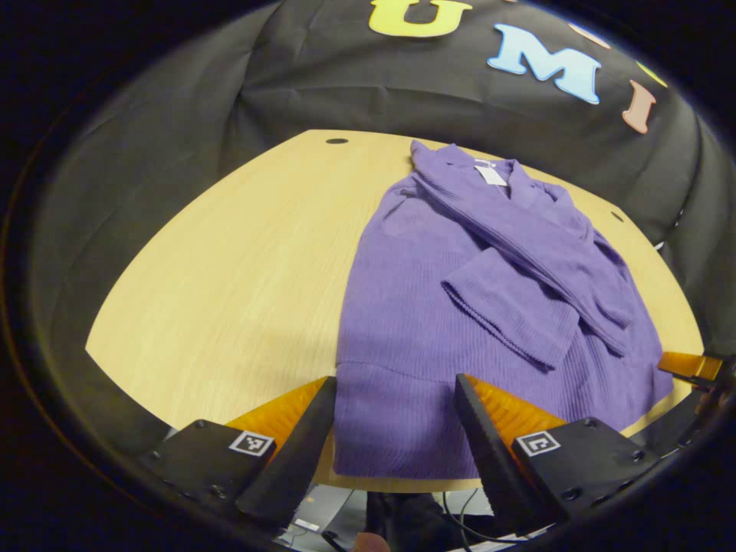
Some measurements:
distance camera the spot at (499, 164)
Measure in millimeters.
530
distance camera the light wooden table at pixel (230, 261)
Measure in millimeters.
252
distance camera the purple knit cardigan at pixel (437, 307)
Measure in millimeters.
211
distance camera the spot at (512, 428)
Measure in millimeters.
71
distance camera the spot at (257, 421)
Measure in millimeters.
86
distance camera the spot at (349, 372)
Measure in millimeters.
161
